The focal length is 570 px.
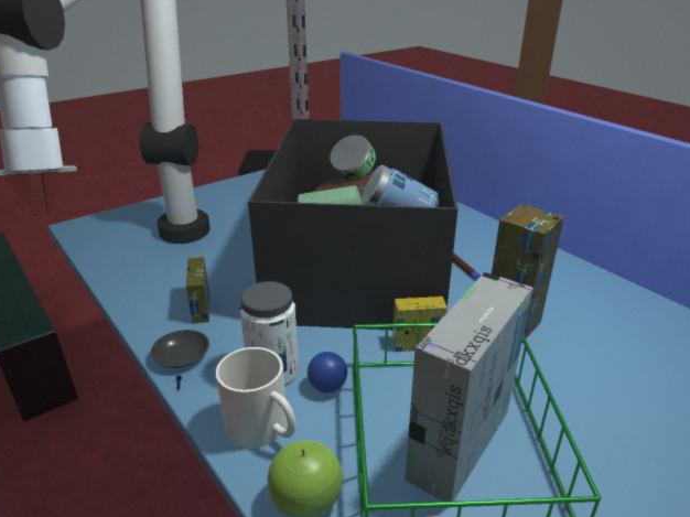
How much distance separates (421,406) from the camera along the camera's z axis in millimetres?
593

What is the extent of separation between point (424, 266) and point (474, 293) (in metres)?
0.208

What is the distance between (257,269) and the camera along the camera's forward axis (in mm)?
875

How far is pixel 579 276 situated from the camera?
3.446 feet

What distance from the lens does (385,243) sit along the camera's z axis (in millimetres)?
832

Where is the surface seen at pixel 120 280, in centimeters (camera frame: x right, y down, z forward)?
(-41.1, 4.0, 104.6)

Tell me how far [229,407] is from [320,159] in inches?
25.55

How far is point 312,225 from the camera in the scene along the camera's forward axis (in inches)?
32.57

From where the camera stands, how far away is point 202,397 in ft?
2.581

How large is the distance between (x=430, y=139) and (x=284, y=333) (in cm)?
58.1

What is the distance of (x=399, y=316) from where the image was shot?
2.730 feet

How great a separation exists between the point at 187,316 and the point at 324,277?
253mm

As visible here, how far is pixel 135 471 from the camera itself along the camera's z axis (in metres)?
1.521

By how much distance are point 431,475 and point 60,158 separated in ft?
1.926

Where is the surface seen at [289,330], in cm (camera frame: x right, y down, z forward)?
(-7.5, 9.6, 76.3)

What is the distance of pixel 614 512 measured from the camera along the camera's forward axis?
626mm

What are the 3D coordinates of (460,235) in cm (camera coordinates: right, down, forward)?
(24.3, -4.9, 119.0)
